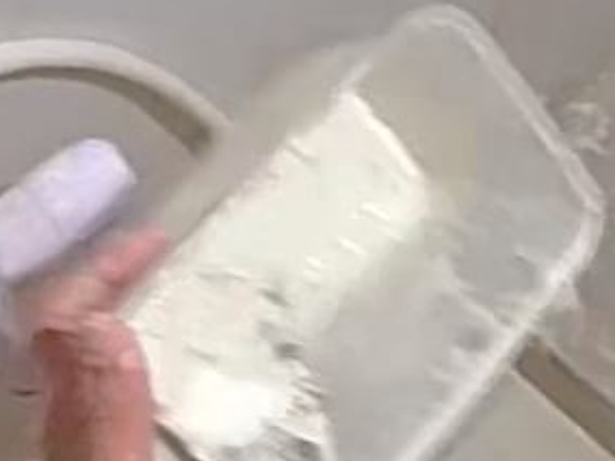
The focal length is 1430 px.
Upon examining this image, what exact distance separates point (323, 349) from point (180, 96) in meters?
0.16

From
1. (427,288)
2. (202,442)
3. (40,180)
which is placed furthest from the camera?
(40,180)

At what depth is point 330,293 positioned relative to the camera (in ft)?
1.75

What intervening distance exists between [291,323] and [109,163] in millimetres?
128

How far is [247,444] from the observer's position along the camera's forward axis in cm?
46.0

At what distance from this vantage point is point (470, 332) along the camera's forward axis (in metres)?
0.50

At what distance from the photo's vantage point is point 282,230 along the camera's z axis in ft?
1.72

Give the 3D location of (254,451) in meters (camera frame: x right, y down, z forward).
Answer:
(-0.017, 0.071, 0.459)

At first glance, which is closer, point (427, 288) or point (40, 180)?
point (427, 288)

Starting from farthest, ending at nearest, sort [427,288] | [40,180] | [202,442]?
1. [40,180]
2. [427,288]
3. [202,442]

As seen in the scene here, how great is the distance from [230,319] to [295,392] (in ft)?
0.11

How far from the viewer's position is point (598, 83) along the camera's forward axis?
4.840 feet

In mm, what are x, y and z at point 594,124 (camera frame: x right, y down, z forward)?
(288, -107, 1466)

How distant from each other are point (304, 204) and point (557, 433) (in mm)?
918

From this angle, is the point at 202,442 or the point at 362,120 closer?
the point at 202,442

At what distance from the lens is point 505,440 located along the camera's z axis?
137.5 cm

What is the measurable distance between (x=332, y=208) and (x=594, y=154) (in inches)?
38.52

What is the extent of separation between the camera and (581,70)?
4.793 ft

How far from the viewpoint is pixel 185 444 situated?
453mm

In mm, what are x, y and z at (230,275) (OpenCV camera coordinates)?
(-27, 16, 501)

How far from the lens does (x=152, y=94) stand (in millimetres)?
636
